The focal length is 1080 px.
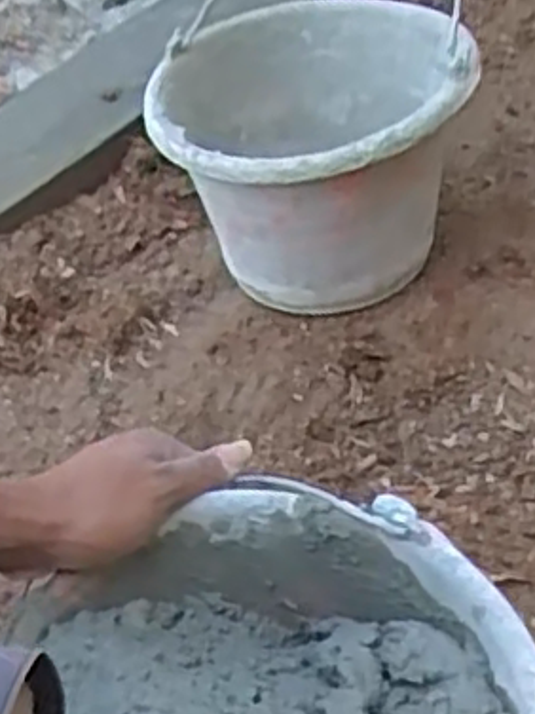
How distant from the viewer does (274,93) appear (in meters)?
0.914

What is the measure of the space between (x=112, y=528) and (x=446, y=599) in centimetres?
16.0

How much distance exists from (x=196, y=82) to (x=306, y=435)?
31.6cm

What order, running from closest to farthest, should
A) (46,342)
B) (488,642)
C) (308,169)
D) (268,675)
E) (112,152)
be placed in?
(488,642) < (268,675) < (308,169) < (46,342) < (112,152)

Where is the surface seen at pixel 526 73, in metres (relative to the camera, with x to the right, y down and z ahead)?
(0.252, -0.274, 1.063)

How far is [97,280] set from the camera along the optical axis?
0.915 metres

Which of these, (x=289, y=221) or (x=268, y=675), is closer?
(x=268, y=675)

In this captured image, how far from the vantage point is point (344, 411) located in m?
0.773

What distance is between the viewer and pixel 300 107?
91.4 cm

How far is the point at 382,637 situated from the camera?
508 mm

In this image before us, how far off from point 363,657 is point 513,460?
25.3cm

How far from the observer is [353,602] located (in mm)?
546

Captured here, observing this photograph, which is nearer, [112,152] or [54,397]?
[54,397]

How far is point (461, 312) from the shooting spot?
81.5cm

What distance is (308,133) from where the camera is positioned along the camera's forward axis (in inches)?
35.83

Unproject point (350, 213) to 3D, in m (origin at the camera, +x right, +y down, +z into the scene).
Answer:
(0.057, -0.098, 0.749)

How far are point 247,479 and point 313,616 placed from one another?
8.6 centimetres

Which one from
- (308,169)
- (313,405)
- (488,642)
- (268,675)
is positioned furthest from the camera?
(313,405)

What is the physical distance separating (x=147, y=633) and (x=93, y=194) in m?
0.579

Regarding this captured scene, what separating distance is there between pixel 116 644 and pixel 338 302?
37.7 cm

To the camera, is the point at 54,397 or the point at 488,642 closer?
the point at 488,642

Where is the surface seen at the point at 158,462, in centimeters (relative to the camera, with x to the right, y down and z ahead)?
(-5.4, 5.2, 52.8)

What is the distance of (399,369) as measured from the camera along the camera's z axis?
31.12 inches
